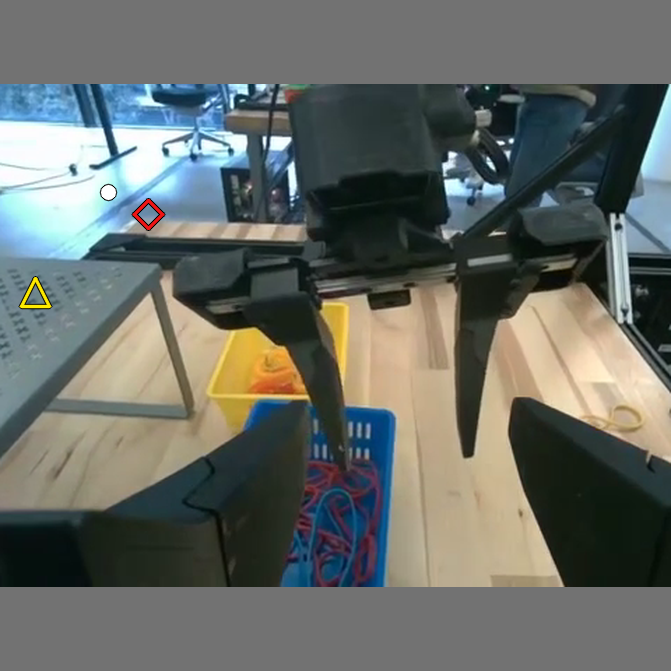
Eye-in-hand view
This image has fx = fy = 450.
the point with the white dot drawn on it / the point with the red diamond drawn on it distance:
0.66 meters.
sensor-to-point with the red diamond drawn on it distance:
3.14 meters.
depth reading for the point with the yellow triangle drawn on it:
0.33 meters.
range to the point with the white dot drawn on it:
3.54 meters.
